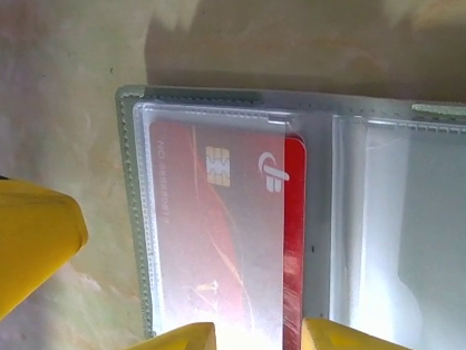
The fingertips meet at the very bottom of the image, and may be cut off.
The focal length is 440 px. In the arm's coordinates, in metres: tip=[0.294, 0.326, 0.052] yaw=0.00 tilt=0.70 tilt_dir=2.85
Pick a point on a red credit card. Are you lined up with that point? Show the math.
Red credit card: at (229, 186)
Going straight down, the gripper lands at: (324, 289)
Offset right in the picture: about -0.028 m
Offset up in the picture: about 0.024 m
Picture right, in the arm's axes = (cos(yaw), sin(yaw)) = (cos(0.00), sin(0.00)) = (1.000, 0.000)
Picture up, in the arm's axes = (-sin(yaw), cos(yaw)) = (0.000, 1.000)
Move = offset right * picture right + offset up * picture up = -0.028 * (1.000, 0.000) + 0.024 * (0.000, 1.000) = (-0.028, 0.024) m
Goal = tip + move = (0.294, 0.326) + (-0.028, 0.024) = (0.266, 0.350) m
Length of the move = sqrt((-0.028)^2 + 0.024^2) = 0.037 m
Lined up (within 0.02 m)? 0.037 >= 0.02, so no
